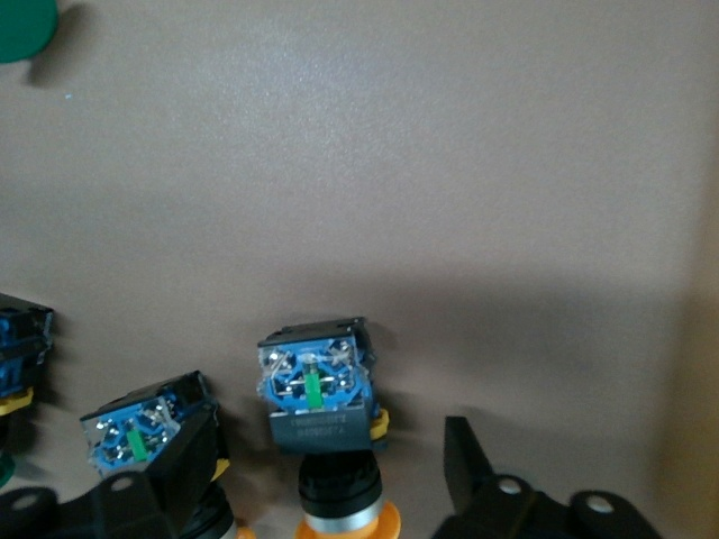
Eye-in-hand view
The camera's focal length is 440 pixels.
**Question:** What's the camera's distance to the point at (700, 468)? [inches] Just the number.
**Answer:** 6.1

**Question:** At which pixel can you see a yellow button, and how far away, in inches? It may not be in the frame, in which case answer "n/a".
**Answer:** (327, 431), 5.6 inches

